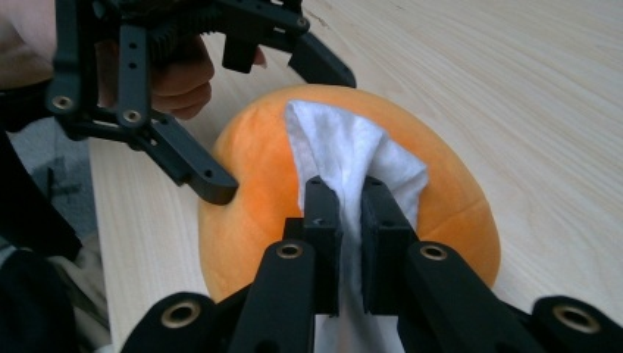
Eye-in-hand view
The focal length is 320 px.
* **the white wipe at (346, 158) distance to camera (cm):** 9.9
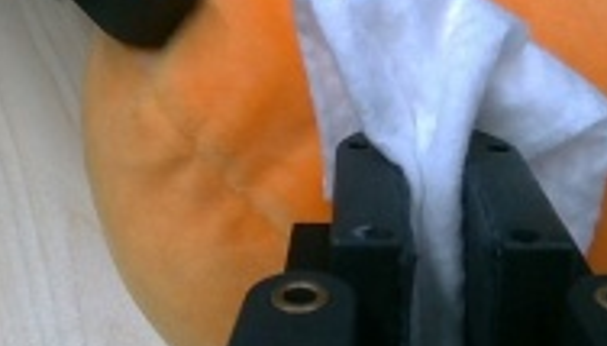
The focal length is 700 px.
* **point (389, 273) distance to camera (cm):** 7.3
